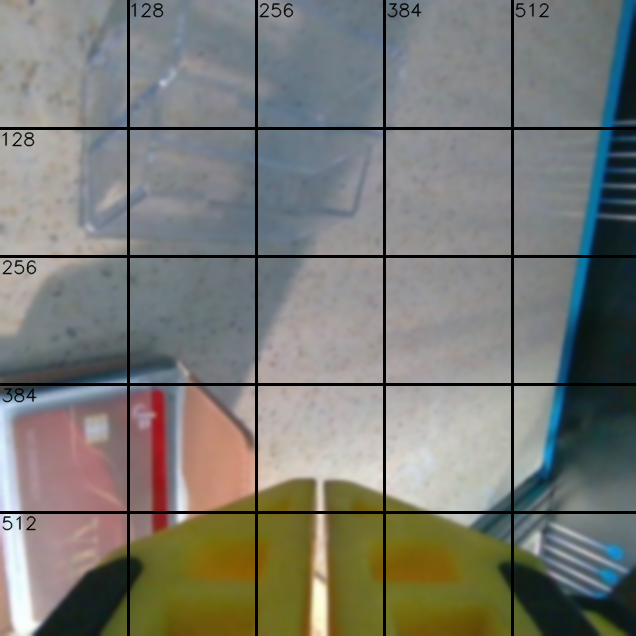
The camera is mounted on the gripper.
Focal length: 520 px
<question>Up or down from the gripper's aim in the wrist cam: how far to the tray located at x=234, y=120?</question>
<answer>47 mm up</answer>
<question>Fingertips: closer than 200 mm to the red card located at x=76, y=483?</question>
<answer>yes</answer>
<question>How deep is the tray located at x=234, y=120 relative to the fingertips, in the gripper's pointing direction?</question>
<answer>177 mm</answer>
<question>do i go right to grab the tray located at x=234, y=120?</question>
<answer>no</answer>
